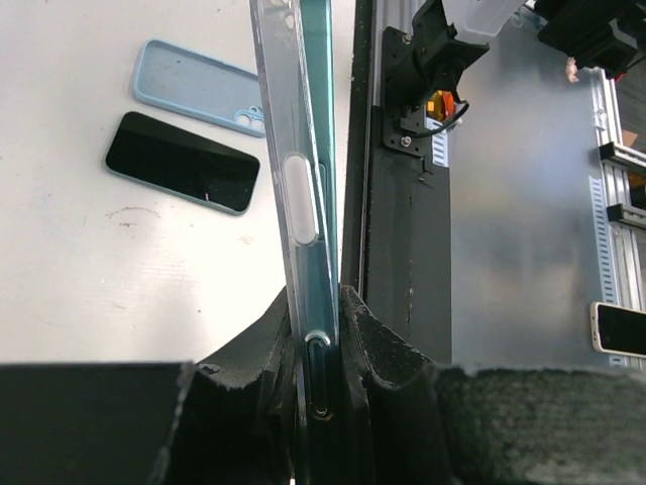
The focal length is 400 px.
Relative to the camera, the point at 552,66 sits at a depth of 73 centimetres.
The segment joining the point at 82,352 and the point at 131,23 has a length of 34 centimetres.
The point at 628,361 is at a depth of 64 centimetres.
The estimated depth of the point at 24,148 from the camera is 36 centimetres.
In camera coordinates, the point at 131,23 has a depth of 42 centimetres.
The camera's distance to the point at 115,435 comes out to 3 centimetres.
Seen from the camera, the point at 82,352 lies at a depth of 35 centimetres.
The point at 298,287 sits 10 centimetres from the camera.
